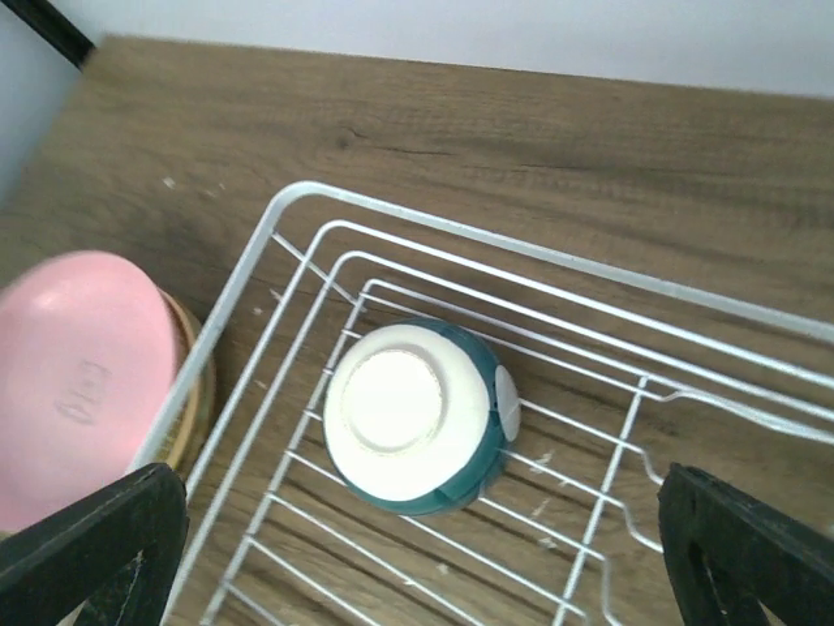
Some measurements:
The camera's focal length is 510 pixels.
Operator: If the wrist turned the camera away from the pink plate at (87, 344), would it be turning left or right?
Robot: right
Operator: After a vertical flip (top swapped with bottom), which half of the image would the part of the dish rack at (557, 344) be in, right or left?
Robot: right
